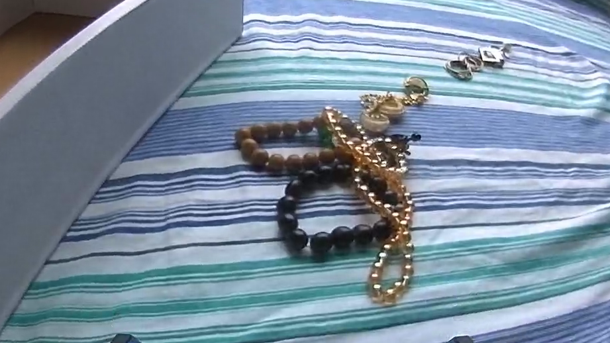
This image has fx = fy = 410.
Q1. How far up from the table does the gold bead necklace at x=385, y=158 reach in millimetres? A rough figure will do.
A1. 20 millimetres

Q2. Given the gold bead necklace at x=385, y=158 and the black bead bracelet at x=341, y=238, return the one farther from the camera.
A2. The gold bead necklace

